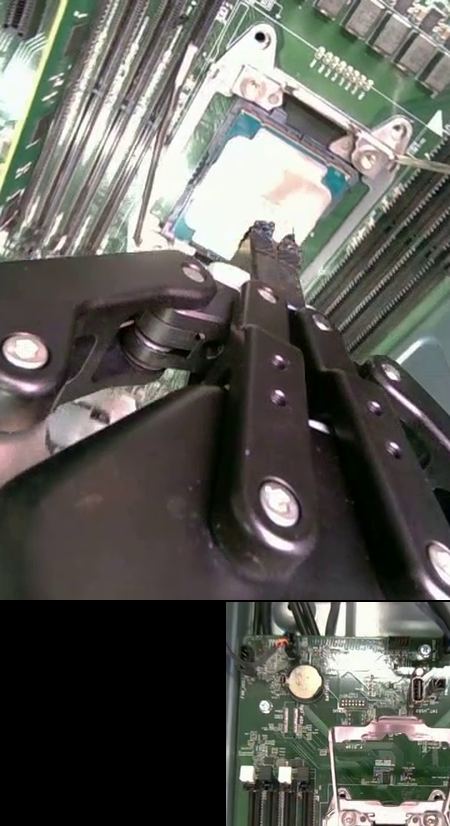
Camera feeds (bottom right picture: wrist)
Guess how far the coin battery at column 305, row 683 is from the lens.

About 20.6 centimeters.

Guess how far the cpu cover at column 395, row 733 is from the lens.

About 19.4 centimeters.

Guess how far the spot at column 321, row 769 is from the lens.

About 20.2 centimeters.

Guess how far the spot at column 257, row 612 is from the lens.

About 23.8 centimeters.

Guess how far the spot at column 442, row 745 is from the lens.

About 19.3 centimeters.

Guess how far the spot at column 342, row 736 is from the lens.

About 19.4 centimeters.

